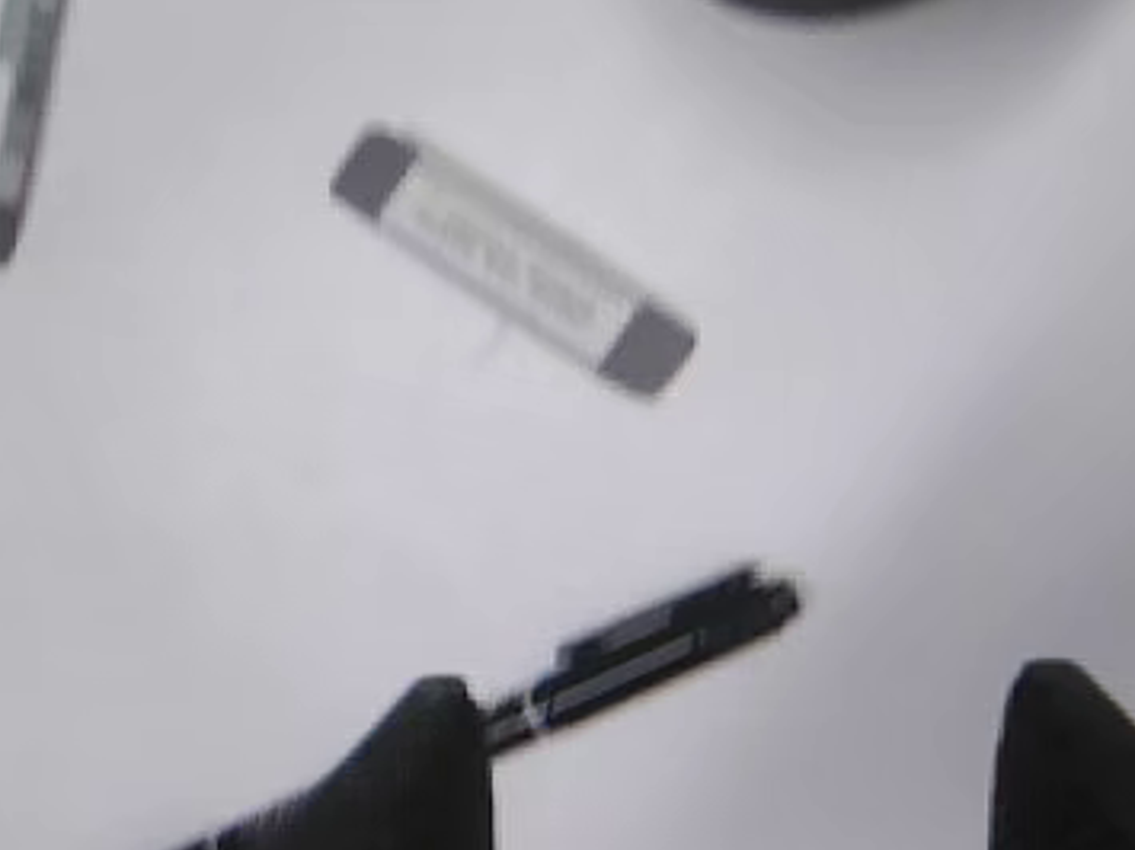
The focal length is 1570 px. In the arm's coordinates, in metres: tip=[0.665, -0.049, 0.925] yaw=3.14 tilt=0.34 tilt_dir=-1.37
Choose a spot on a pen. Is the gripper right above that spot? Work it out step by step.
Pen: at (736, 611)
Going straight down, the gripper lands at: (792, 532)
Gap right in the image ≈ -0.009 m
Gap up in the image ≈ -0.012 m
Image right, in the arm's axes = (cos(yaw), sin(yaw)) = (cos(3.14), sin(3.14)) = (-1.000, 0.002)
Image up, in the arm's axes = (-sin(yaw), cos(yaw)) = (-0.002, -1.000)
Move = gap right × image right + gap up × image up = -0.009 × (-1.000, 0.002) + (-0.012) × (-0.002, -1.000) = (0.009, 0.012) m
Goal = tip + move = (0.665, -0.049) + (0.009, 0.012) = (0.674, -0.037) m
Distance to move = √(0.009² + 0.012²) = 0.015 m
Lined up (within 0.02 m)? 0.015 < 0.02, so yes
